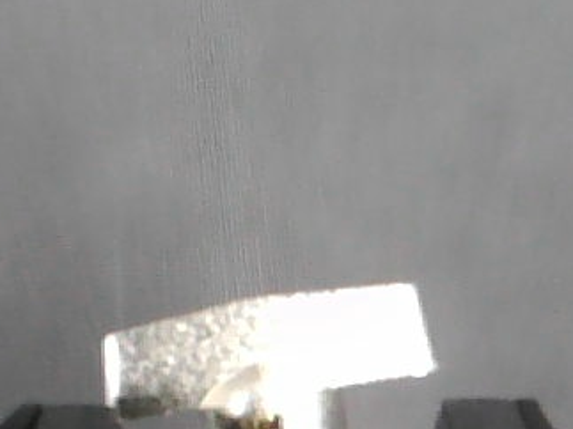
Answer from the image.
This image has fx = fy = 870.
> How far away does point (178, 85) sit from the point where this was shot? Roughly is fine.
42 centimeters.
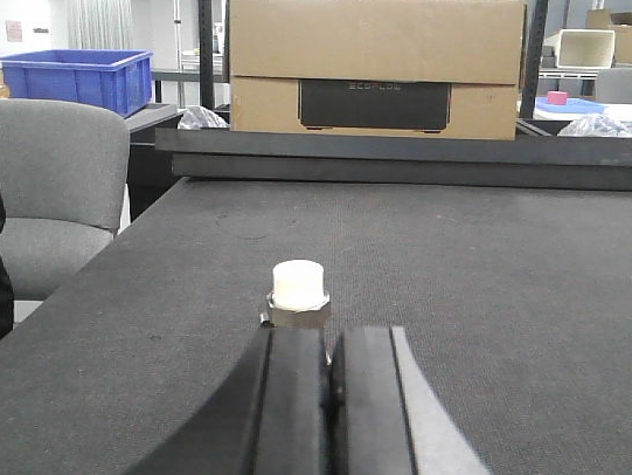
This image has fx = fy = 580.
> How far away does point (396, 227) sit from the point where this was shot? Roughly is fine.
73 centimeters.
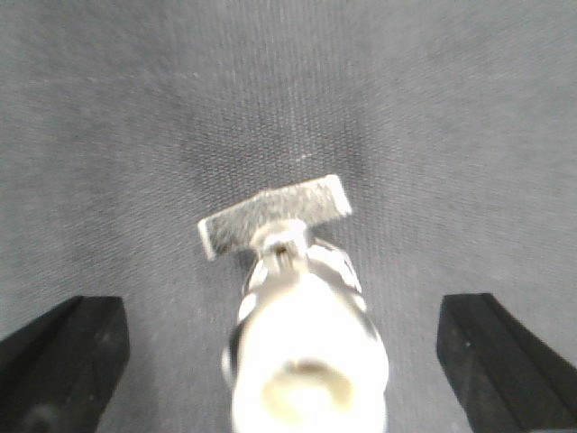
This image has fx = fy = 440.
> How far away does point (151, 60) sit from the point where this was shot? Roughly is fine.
17 centimeters.
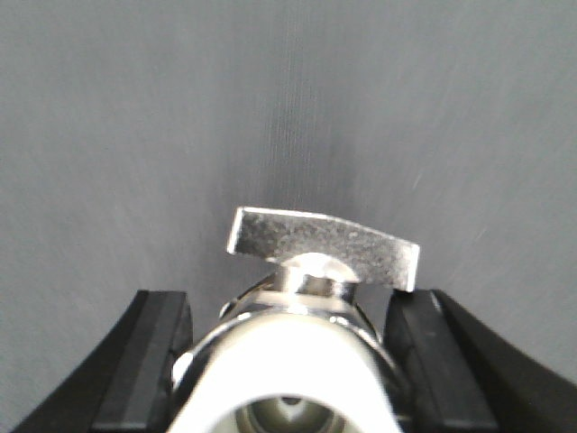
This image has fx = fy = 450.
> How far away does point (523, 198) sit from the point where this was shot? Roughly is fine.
29 centimeters.
